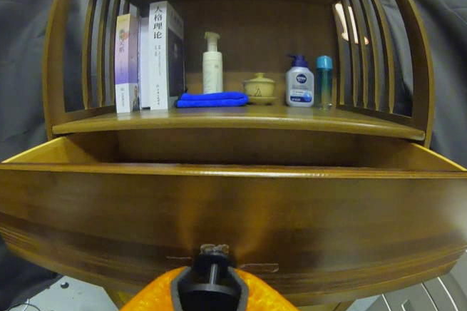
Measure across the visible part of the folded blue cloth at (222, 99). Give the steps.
Physical size: about 13.3 cm
Edges: (177, 100), (248, 99)
Size in pixels = sqrt((248 - 177)^2 + (100 - 99)^2) = 71 px
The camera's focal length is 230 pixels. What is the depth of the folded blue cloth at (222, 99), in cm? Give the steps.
Distance from the camera = focal length * physical size / size in pixels = 230 * 13.3 / 71 = 43.1 cm
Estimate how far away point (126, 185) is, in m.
0.134
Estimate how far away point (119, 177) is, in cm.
13.2
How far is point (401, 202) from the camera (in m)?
0.120
